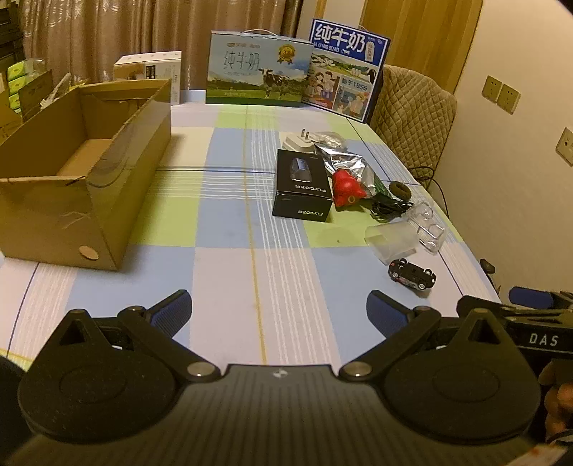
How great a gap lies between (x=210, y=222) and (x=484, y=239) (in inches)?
37.37

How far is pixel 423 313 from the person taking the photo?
84 mm

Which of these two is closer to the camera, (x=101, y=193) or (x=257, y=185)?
(x=101, y=193)

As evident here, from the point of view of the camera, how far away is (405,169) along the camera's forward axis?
580 millimetres

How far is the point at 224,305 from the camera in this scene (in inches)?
10.52

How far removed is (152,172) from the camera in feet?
1.230

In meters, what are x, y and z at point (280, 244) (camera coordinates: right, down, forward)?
(0.001, 0.022, 0.342)

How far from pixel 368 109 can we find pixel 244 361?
28.84 inches

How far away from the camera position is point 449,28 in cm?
62.9

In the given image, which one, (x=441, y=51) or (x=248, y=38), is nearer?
(x=248, y=38)

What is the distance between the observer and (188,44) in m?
1.219

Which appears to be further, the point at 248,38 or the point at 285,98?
the point at 285,98

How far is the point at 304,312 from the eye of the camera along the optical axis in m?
0.278

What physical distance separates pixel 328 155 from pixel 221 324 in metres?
0.361

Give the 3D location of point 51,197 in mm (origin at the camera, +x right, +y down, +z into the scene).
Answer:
(-205, -27, 173)

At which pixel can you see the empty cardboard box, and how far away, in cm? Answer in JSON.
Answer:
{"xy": [86, 179], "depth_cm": 17.2}

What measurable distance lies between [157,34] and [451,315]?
1.713 meters

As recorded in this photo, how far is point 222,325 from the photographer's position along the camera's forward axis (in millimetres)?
251
